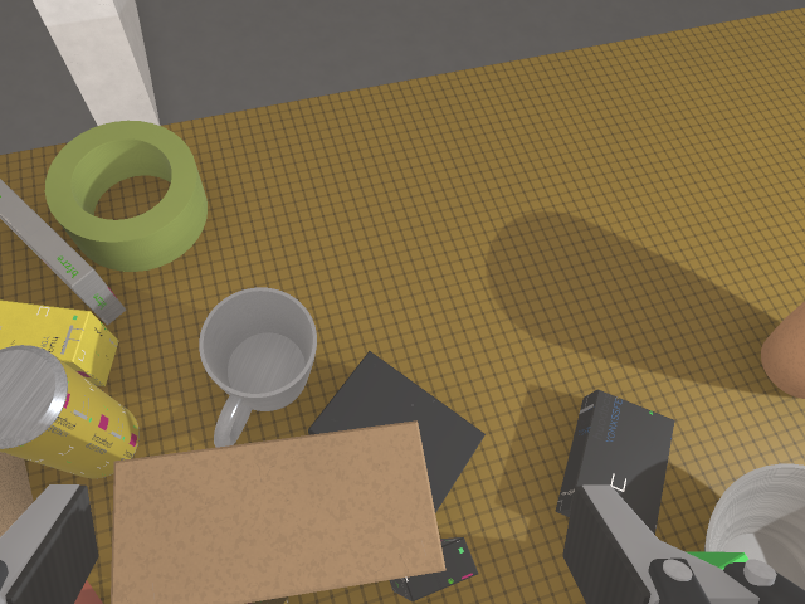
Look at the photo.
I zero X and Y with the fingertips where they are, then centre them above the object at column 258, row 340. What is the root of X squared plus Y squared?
13 centimeters
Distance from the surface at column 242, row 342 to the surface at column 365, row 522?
29 centimeters
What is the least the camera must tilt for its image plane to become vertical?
65 degrees
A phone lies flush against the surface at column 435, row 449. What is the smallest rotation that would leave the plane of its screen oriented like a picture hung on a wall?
90 degrees
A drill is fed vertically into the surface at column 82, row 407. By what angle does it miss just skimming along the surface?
0 degrees
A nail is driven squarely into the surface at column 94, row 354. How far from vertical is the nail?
90 degrees
